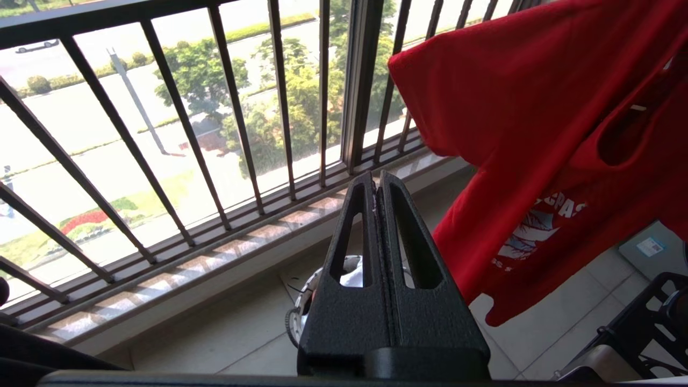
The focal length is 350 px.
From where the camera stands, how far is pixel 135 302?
3.828 ft

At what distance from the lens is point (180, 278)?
1.226 m

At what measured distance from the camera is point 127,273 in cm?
117.2

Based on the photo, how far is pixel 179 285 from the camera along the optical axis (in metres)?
1.208

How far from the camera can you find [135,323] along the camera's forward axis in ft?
3.875

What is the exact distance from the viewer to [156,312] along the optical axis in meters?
1.207

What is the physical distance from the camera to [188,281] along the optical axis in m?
1.217
